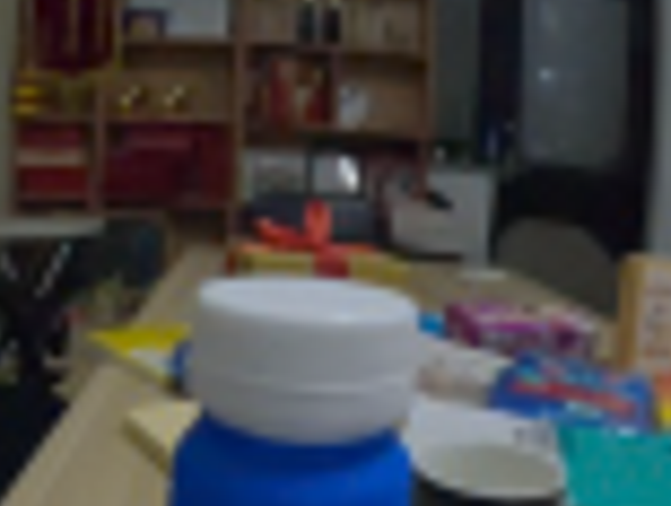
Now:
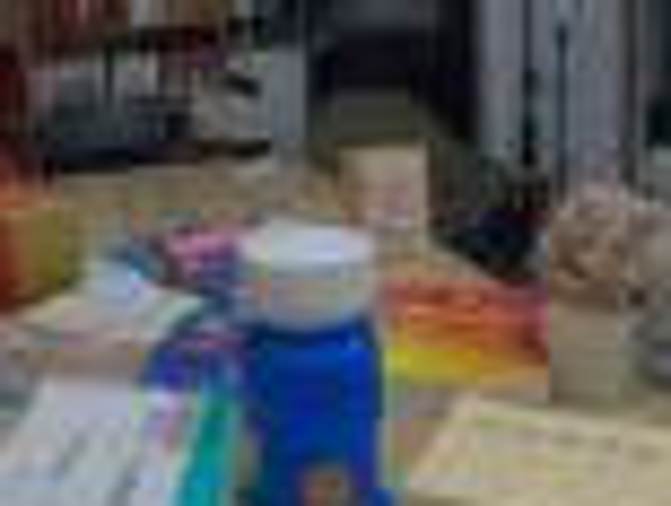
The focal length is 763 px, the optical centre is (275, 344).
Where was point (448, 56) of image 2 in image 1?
[625, 199]
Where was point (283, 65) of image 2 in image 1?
[472, 187]
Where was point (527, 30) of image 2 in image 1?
out of view
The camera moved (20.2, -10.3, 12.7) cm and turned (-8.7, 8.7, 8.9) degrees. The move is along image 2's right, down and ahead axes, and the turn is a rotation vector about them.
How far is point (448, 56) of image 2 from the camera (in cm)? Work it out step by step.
Match in image 1: (625, 199)
Lens distortion: too large to triangulate
Depth by eye: about 337.5 cm
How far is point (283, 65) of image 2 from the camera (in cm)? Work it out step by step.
Match in image 1: (472, 187)
Lens distortion: too large to triangulate
Depth by eye: about 315.6 cm
